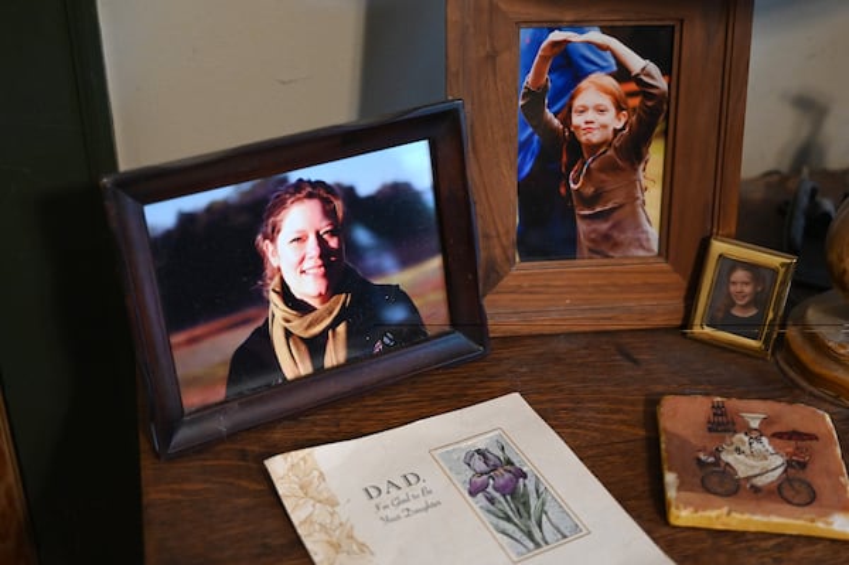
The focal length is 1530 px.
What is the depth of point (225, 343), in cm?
82.6
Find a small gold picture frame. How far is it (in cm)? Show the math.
Location: (742, 296)
Opposite edges: (729, 346), (753, 245)
Span in pixels = √((753 − 729)² + (346 − 245)²) = 104 px
Real span ≈ 6.2 cm
Depth = focal length × real span ÷ span in pixels = 1530 × 6.2 ÷ 104 = 91.2 cm
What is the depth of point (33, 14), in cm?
86.8
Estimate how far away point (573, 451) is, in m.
0.824
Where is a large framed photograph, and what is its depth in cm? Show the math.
Location: (299, 271)
Opposite edges: (135, 339), (469, 200)
Span in pixels = √((469 − 135)² + (339 − 200)²) = 362 px
Real span ≈ 19.9 cm
Depth = focal length × real span ÷ span in pixels = 1530 × 19.9 ÷ 362 = 84.1 cm
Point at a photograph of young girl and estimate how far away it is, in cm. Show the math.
Location: (590, 139)
Opposite edges: (582, 258), (602, 29)
Span in pixels = √((602 − 582)² + (258 − 29)²) = 230 px
Real span ≈ 13.5 cm
Depth = focal length × real span ÷ span in pixels = 1530 × 13.5 ÷ 230 = 89.8 cm
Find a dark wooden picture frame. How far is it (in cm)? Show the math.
Location: (258, 172)
Opposite edges: (136, 333), (470, 197)
Span in pixels = √((470 − 136)² + (333 − 197)²) = 361 px
Real span ≈ 19.6 cm
Depth = focal length × real span ÷ span in pixels = 1530 × 19.6 ÷ 361 = 83.1 cm
